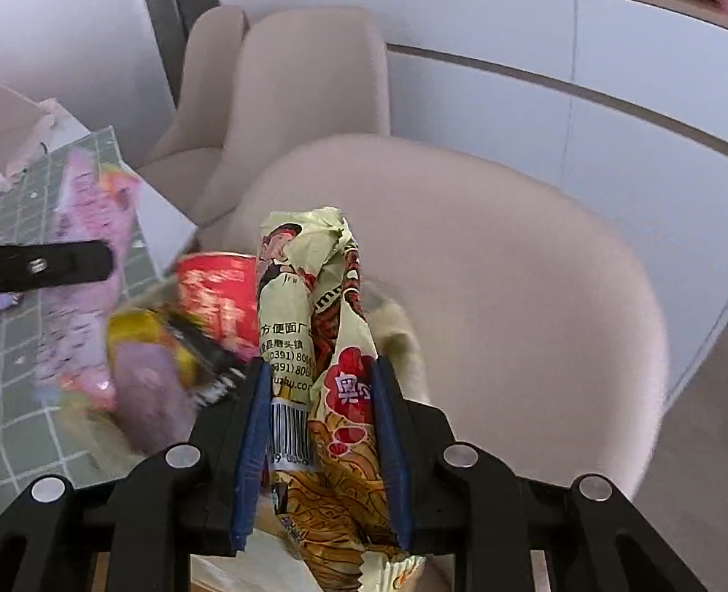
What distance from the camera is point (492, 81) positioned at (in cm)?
79.4

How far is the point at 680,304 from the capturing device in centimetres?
73.0

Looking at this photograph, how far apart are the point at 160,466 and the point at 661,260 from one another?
0.891 metres

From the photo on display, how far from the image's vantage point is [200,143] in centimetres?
134.6

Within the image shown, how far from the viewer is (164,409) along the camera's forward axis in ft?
0.779

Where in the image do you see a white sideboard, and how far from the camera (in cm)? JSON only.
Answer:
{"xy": [573, 61], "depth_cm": 64.5}

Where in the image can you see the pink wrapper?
(74,328)

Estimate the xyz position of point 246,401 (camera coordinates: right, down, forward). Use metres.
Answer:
(-0.027, 0.025, 0.100)

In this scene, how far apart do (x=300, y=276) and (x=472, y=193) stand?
167 mm

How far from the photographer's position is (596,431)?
0.758ft

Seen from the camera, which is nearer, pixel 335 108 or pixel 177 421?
pixel 177 421

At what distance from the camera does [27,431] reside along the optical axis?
27.3 centimetres

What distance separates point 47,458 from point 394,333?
0.271 meters

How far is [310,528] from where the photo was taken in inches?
3.87

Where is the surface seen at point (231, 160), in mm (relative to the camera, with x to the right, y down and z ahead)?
(-319, -326, 1027)

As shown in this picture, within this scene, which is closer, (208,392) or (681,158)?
(208,392)

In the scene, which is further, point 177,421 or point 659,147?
point 659,147

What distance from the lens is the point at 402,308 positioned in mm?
315

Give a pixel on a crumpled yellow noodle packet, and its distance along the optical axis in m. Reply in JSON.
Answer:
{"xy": [311, 280], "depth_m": 0.148}

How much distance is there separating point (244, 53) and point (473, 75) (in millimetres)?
518
